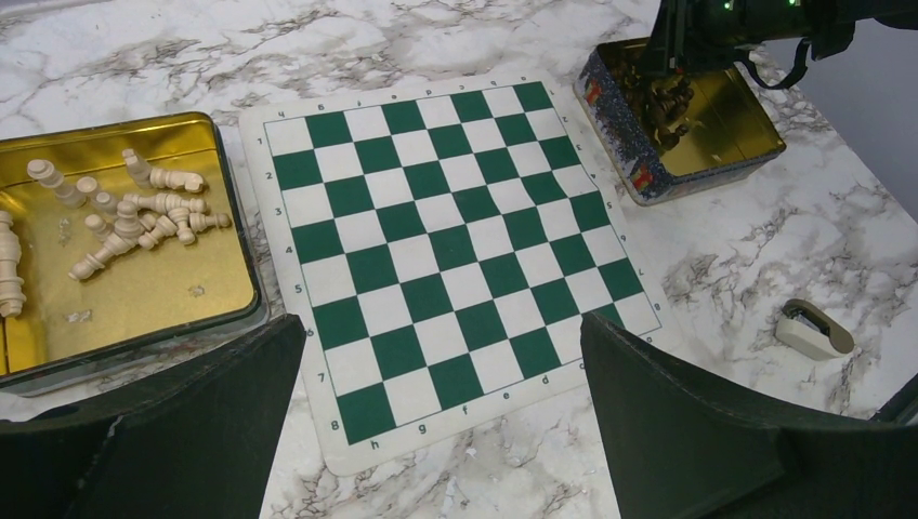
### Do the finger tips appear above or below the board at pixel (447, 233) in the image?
below

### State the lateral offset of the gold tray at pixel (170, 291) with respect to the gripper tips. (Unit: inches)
8.6 in to the left

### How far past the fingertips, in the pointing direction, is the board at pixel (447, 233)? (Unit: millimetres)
217 mm

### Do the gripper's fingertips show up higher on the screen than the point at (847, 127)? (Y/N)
N

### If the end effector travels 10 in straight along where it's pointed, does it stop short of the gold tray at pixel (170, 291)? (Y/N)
N

